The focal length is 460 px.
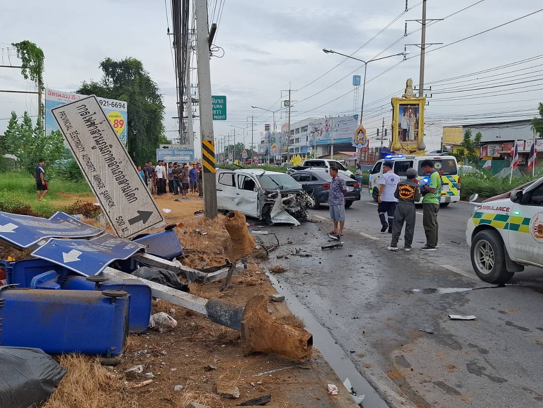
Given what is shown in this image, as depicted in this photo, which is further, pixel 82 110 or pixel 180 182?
pixel 180 182

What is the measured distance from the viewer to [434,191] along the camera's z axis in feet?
30.5

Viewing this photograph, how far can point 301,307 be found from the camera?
6.04 m

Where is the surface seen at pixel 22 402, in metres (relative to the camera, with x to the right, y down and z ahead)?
(-1.60, 1.27, 2.84)

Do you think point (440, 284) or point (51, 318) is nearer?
point (51, 318)

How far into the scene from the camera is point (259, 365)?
3.97m

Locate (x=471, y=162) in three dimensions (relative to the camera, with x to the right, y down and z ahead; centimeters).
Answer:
(1710, -352, 4044)

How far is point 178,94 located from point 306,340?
2844 cm

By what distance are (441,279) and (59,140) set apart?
19.5m

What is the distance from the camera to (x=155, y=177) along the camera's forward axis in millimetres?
24505

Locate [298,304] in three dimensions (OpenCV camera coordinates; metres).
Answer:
(0.35, 1.35, 6.21)

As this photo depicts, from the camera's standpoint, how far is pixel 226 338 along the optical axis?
14.7 ft

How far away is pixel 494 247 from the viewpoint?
22.1 ft

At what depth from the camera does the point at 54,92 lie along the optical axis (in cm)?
2442

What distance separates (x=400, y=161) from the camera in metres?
18.4

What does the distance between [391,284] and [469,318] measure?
1724 mm

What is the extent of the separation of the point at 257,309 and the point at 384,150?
33820 mm

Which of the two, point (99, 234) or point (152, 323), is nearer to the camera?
point (152, 323)

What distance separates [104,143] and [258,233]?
5908 millimetres

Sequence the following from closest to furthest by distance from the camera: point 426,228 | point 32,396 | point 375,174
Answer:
1. point 32,396
2. point 426,228
3. point 375,174

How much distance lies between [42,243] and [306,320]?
3.22 meters

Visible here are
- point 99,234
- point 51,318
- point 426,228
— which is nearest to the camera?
point 51,318

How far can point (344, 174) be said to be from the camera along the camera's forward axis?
18646 millimetres
